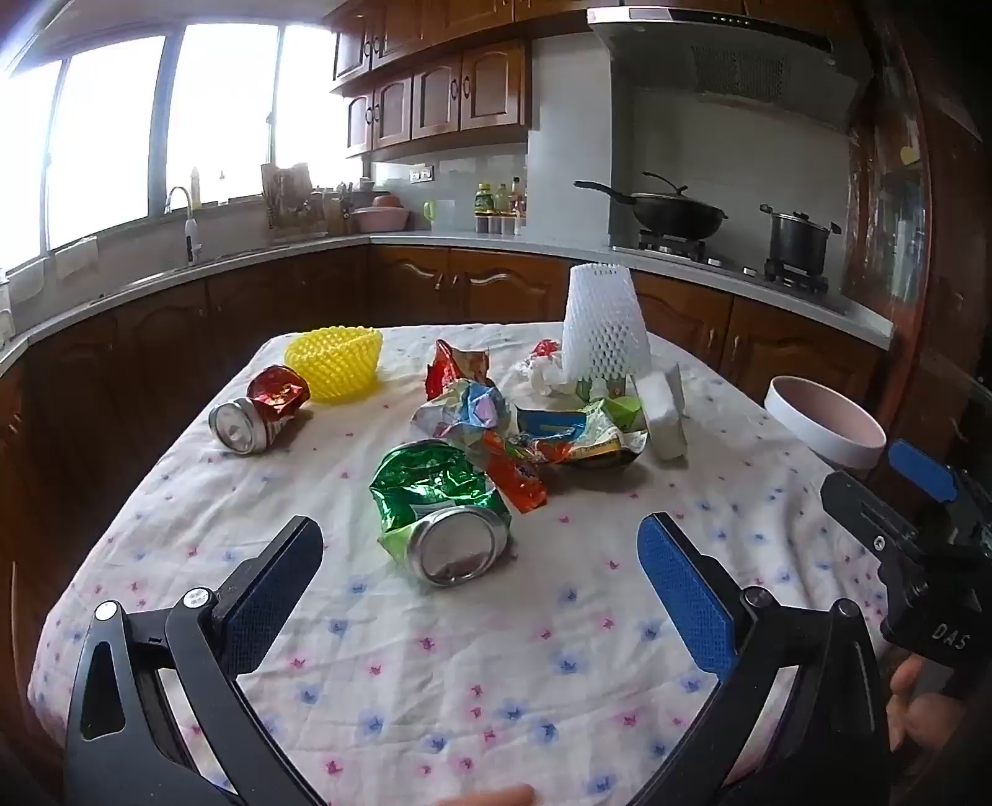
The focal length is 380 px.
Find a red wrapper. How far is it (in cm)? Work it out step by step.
Pixel: (452, 365)
Edges: (427, 371), (488, 361)
Size in pixels = sqrt((488 - 427)**2 + (371 - 361)**2) = 62 px
Actual size ~ 5.8 cm
Distance from the camera = focal length * actual size / size in pixels = 380 * 5.8 / 62 = 35.5 cm
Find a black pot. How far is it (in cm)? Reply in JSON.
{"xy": [666, 214], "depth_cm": 95.4}
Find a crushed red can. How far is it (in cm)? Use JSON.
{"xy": [246, 423], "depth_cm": 27.9}
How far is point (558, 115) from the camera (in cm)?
108.0
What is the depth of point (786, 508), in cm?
22.5
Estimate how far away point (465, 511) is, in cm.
19.1
